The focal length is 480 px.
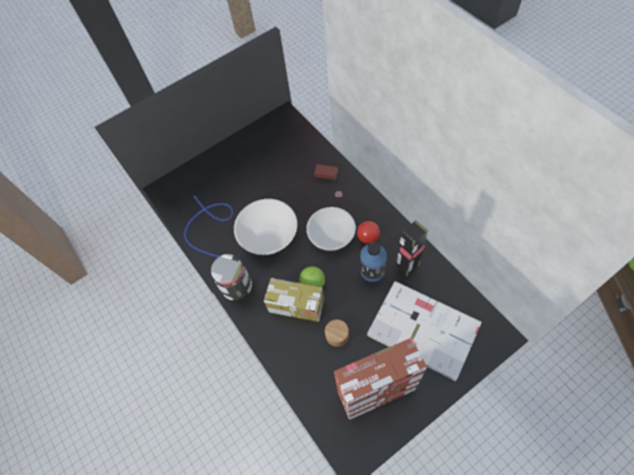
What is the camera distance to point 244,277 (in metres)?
1.165

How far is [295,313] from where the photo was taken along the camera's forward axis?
1163 millimetres

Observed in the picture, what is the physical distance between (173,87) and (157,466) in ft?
4.550

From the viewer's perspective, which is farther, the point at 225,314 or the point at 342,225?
the point at 225,314

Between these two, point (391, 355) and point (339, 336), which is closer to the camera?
point (391, 355)

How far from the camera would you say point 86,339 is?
2.064 m

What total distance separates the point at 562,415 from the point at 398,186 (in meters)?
1.049

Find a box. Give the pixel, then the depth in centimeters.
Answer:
(294, 300), 113.0 centimeters

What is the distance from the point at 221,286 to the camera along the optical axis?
1151mm

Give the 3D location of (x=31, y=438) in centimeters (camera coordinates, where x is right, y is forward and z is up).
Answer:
(-111.8, 188.6, -79.0)

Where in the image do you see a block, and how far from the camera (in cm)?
(325, 171), 136.5 cm

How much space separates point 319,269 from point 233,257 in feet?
0.699

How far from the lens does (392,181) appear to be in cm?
165.2

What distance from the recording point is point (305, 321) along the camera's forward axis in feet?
3.881

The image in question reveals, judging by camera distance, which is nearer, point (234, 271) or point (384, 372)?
point (384, 372)

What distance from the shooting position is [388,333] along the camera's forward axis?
1.140 metres

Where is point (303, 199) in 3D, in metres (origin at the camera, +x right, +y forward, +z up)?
(-0.038, 1.352, 0.106)

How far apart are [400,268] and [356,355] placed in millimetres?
248

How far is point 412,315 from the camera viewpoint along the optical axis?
1157mm
